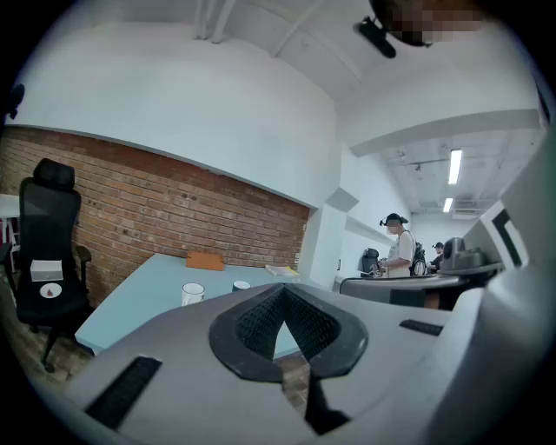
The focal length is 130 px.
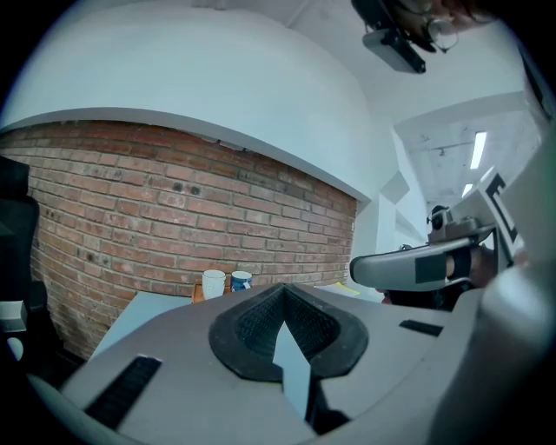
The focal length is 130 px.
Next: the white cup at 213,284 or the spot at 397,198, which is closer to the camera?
The white cup at 213,284 is the nearer one.
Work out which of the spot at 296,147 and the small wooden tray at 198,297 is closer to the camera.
The small wooden tray at 198,297 is closer.
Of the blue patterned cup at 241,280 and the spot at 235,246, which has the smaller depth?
The blue patterned cup at 241,280 is in front.
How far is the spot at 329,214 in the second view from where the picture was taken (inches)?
Its depth is about 31.6 in.
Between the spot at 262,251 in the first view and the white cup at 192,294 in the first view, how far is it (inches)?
Roughly 31.1 in in a straight line.
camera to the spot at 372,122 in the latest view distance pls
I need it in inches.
Around 33.7 in.
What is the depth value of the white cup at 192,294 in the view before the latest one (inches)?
It's 13.2 in away.
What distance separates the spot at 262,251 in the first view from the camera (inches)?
Looks like 43.9 in.
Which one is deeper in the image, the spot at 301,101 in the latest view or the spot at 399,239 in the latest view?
It would be the spot at 399,239 in the latest view.
